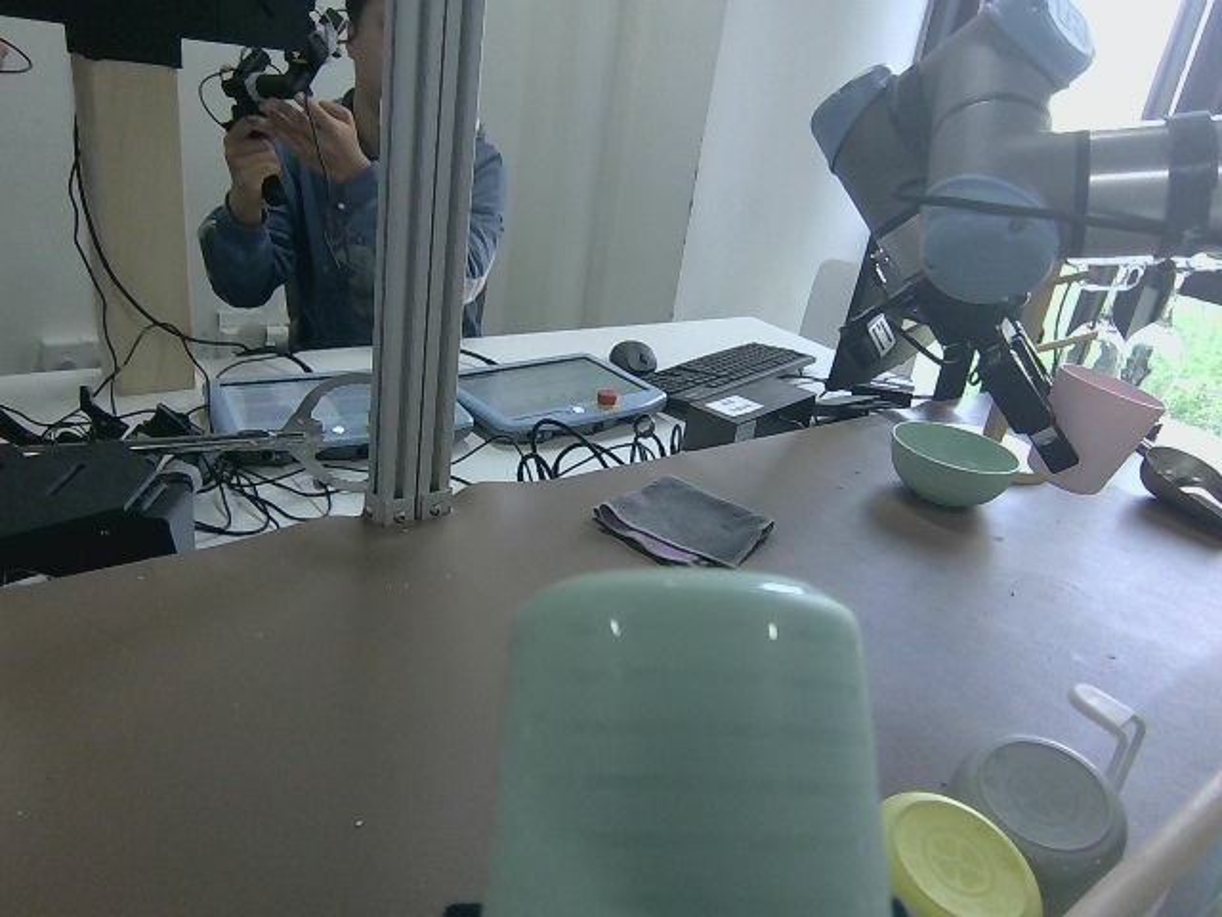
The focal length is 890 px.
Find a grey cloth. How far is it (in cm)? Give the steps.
Pixel: (673, 520)
Edges: (617, 496), (746, 554)
Size in the image = √((746 − 617)² + (554 − 496)²) = 141 px
Real size ≈ 12.9 cm
Distance from the camera = focal length × real size ÷ size in the image = 890 × 12.9 ÷ 141 = 81.4 cm
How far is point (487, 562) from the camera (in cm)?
70.2
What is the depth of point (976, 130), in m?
0.50
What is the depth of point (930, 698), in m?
0.62
